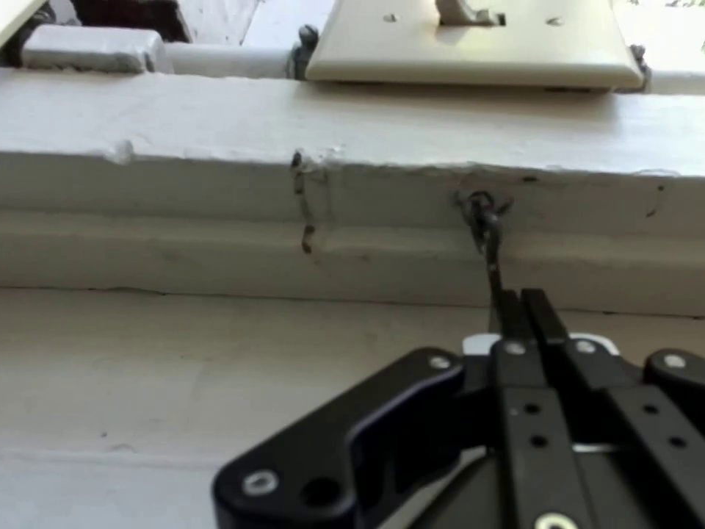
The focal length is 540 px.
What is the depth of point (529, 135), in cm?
17.7
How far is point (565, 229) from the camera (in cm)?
18.4
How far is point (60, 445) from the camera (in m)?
0.17
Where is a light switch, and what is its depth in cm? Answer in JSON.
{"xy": [555, 45], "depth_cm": 18.7}
